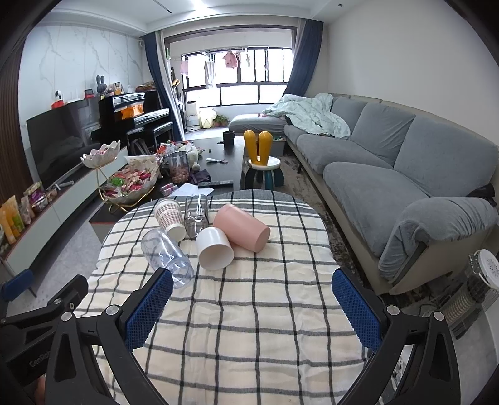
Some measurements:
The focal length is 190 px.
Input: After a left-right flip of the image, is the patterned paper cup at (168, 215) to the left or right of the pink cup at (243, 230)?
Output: Right.
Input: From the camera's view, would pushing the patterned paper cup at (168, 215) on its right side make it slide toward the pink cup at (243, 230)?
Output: No.
